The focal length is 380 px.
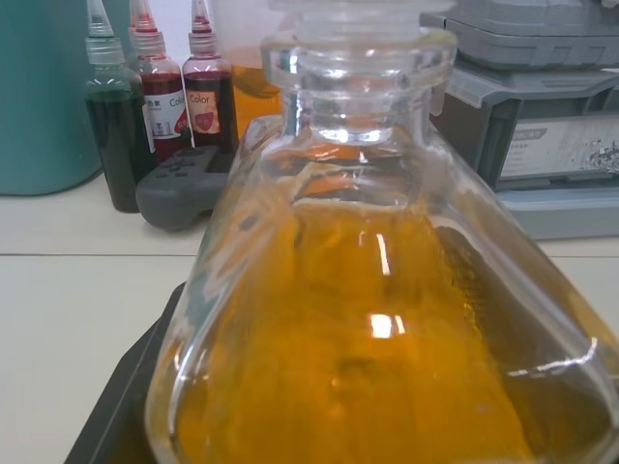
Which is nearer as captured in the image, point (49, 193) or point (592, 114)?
point (592, 114)

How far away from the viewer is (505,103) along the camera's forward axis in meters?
0.22

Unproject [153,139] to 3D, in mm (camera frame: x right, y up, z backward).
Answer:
(-115, 69, -285)

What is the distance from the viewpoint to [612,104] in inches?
8.63

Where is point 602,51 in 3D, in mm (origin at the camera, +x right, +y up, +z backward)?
(199, 121, -251)

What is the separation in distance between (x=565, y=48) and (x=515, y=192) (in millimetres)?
101

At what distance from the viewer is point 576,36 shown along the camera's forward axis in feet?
0.79

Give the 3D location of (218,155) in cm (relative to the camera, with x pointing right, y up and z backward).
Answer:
(-6.8, 5.9, -29.6)

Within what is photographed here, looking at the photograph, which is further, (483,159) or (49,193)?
(49,193)

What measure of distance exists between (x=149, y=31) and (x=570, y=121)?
289 millimetres

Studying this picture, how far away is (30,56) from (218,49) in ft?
0.40

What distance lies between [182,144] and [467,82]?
213mm

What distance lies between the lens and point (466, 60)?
0.894ft

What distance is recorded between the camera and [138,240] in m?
0.26

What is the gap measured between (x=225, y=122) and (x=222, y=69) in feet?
0.13

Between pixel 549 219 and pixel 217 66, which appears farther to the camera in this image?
pixel 217 66

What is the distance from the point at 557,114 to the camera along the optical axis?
219 millimetres

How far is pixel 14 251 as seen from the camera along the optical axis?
24.1 cm

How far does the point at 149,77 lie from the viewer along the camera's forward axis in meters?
0.28

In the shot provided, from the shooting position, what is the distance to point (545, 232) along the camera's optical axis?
23.9 centimetres

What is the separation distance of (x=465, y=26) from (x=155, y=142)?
241 millimetres
